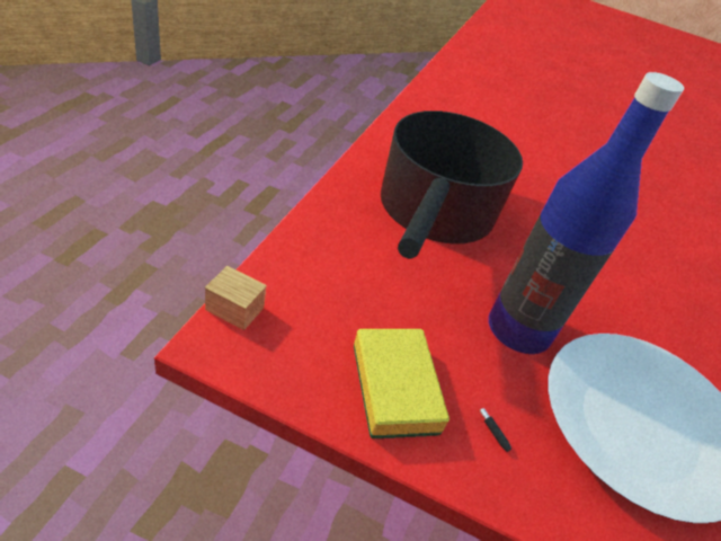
**how far away is the plug seen at [496, 431] from pixel [659, 138]
In mm, please. Leave out the unit.**
796

**please estimate depth for the block seen at [234, 298]
In mm, please. Leave out the unit.**
562

**Find the depth of the plug seen at [496, 431]. In mm, please. Leave out the unit.**
539

**quick q: pixel [259, 287] under 300 mm from the cam?**
no

**Which is closest to the camera between the pot seen at [453, 159] and the plate seen at [641, 423]?**
plate

